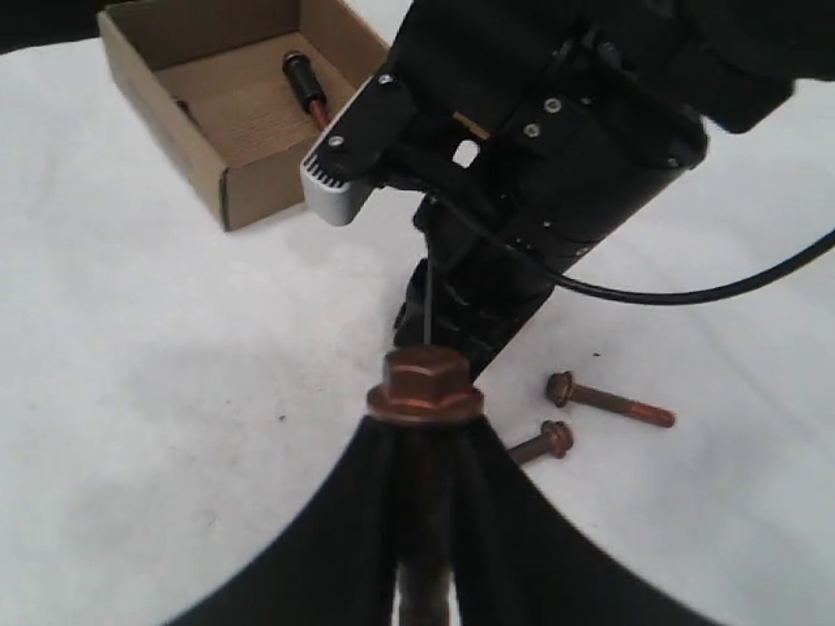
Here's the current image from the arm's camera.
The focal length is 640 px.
(1) How wide does the copper-coloured hex-headed bolt at (x=424, y=387) measure? Report lengths in inches.
Solution: approx. 0.7 in
(2) How far is the copper-coloured hex-headed bolt at (x=424, y=387) from me, looking through this camera? Report lengths in inches.
Solution: approx. 4.2 in
